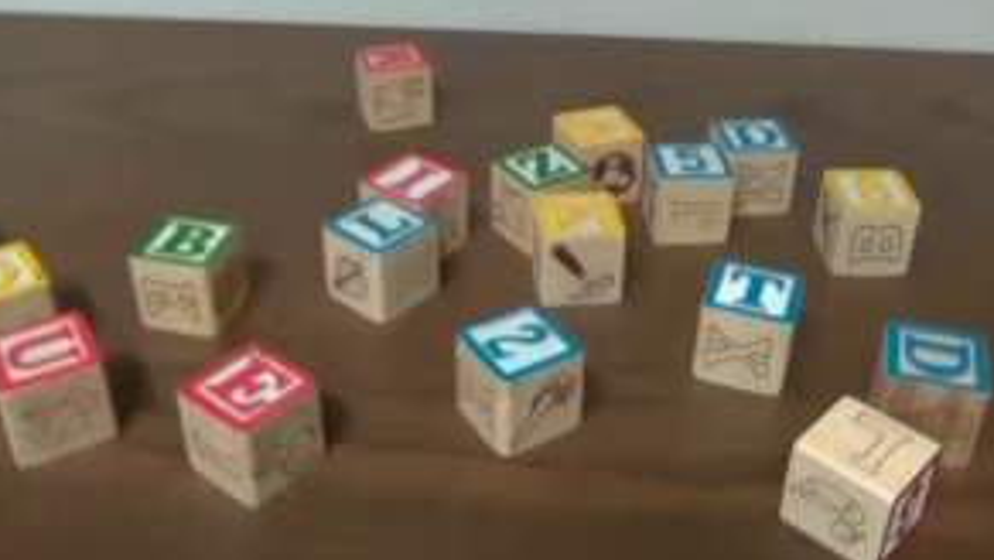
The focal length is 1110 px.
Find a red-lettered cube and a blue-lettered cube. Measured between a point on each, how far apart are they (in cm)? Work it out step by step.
Red-lettered cube: pixel (247, 401), depth ~ 31.4 cm
Blue-lettered cube: pixel (520, 360), depth ~ 33.0 cm
Offset in the image plane ~ 7.8 cm
Depth offset = 33.0 - 31.4 = 1.6 cm
Distance = sqrt(offset in the image plane**2 + depth offset**2) = sqrt(7.8**2 + 1.6**2) = 8.0 cm
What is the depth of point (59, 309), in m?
0.40
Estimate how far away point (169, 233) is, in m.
0.39
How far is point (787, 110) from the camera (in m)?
0.55
